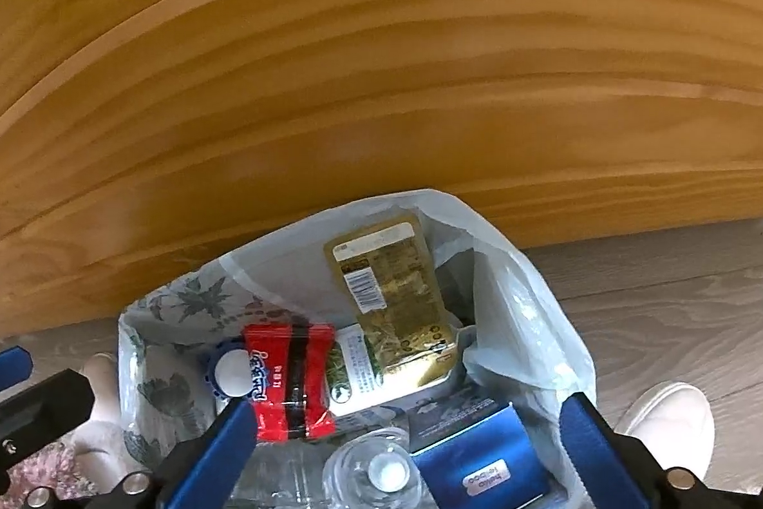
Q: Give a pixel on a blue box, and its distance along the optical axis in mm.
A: (486, 473), 186 millimeters
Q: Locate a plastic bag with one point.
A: (515, 312)
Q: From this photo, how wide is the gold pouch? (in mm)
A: 57 millimeters
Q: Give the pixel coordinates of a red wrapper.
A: (290, 386)
